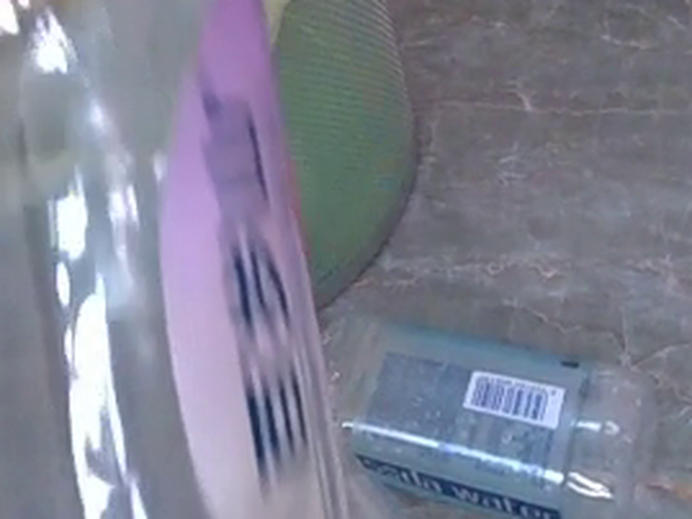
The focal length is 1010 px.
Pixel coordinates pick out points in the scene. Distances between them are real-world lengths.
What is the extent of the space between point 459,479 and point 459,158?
17.8 centimetres

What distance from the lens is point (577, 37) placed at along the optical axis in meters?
0.514

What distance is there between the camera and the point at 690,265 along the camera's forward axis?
0.439m

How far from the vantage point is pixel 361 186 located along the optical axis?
438mm

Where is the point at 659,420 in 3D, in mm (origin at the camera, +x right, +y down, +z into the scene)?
(119, 60, 411)

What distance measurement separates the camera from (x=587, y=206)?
464 mm

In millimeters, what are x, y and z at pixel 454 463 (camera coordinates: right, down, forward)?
(37, 70, 368)

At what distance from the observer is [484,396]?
1.220 feet

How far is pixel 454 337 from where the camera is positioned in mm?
390

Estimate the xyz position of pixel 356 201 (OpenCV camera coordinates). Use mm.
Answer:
(4, -26, 440)

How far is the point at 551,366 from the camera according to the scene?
372 mm

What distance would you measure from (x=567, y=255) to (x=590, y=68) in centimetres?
10.6

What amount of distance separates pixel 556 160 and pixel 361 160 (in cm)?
10.5

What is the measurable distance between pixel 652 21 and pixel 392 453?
264 mm

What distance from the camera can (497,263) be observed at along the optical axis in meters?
0.463

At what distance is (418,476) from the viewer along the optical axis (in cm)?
38.2
